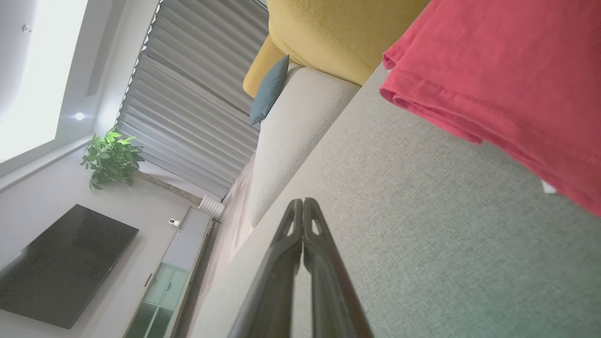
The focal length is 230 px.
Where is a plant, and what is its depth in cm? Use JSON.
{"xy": [111, 157], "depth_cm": 297.2}
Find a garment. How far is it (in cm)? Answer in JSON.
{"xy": [507, 80], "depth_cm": 11.0}
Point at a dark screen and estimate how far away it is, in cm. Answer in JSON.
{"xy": [61, 263], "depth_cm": 203.6}
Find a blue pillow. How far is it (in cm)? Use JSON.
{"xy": [270, 89], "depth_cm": 166.3}
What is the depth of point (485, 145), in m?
0.162
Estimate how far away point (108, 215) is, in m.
2.754
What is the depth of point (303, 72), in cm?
126.5
